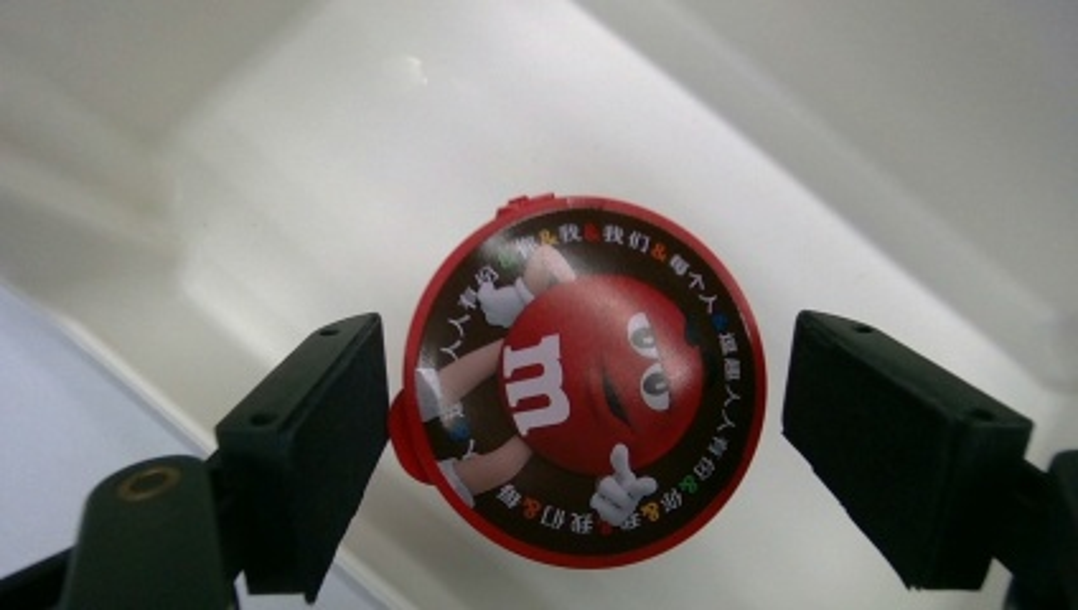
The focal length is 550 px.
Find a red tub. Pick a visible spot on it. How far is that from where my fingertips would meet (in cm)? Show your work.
Where the fingertips would meet: pixel (581, 337), depth ≈ 11.2 cm
Red tub: pixel (586, 382), depth ≈ 9.4 cm
Ahead = object depth − fingertip depth = 9.4 − 11.2 = -1.8 cm
Right of the fingertips ≈ -0.1 cm
Down from the fingertips ≈ 0.7 cm
Total distance = √(ahead² + right² + down²) = √((-1.8)² + (-0.1)² + 0.7²) = 1.9 cm
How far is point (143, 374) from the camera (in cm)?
15.8
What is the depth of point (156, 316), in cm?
15.9
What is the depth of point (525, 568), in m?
0.163
